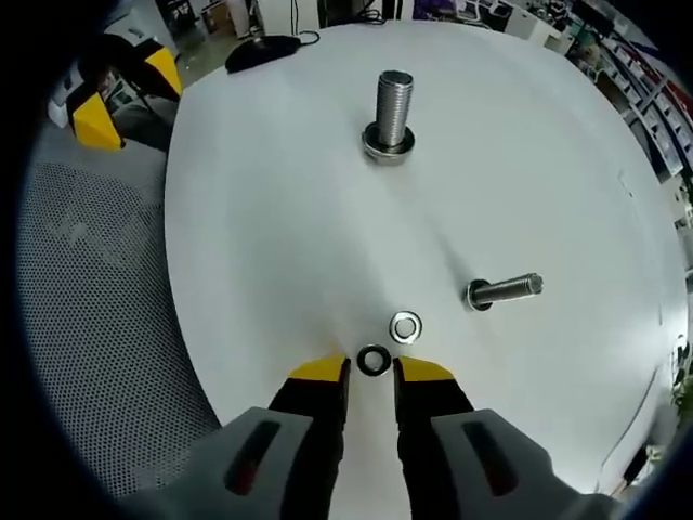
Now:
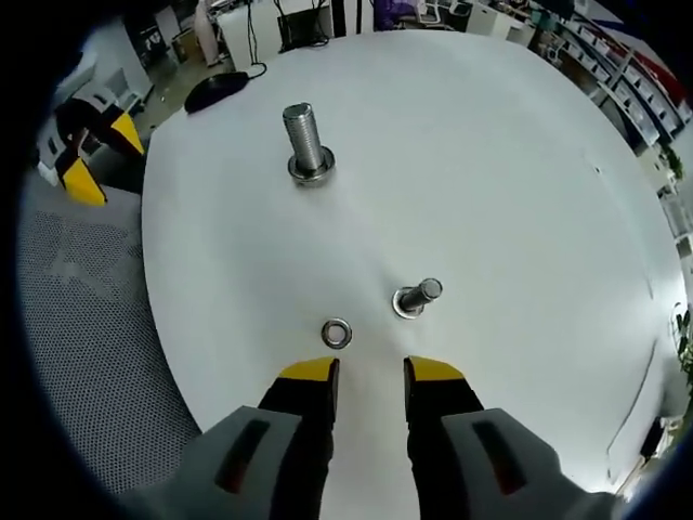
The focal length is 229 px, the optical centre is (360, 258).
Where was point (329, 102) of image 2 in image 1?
hidden
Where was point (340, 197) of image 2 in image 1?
[414, 180]
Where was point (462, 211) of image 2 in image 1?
[525, 215]
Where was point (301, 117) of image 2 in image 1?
[399, 86]
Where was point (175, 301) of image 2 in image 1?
[205, 273]
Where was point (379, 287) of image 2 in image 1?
[452, 279]
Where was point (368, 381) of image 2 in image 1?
hidden
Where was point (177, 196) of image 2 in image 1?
[214, 155]
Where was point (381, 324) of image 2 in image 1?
[450, 318]
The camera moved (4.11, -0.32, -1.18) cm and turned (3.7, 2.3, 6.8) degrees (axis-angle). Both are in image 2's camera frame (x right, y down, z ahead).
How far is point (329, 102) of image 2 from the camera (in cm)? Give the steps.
In image 1: hidden, so can't triangulate
Depth by eye: about 20.8 cm
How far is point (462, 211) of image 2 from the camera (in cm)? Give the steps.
In image 1: (525, 215)
Lens distortion: too large to triangulate
Depth by eye: about 16.5 cm
